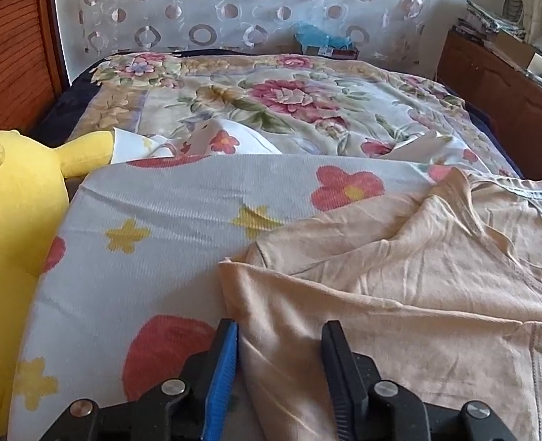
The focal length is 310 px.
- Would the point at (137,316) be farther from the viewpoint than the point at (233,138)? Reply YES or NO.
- NO
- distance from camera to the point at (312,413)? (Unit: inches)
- 3.7 inches
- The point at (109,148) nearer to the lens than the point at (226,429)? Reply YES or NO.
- NO
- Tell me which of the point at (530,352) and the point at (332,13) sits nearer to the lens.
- the point at (530,352)
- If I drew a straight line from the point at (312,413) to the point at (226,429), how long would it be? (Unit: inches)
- 1.3 inches
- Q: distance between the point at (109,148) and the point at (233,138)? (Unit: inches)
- 7.8 inches
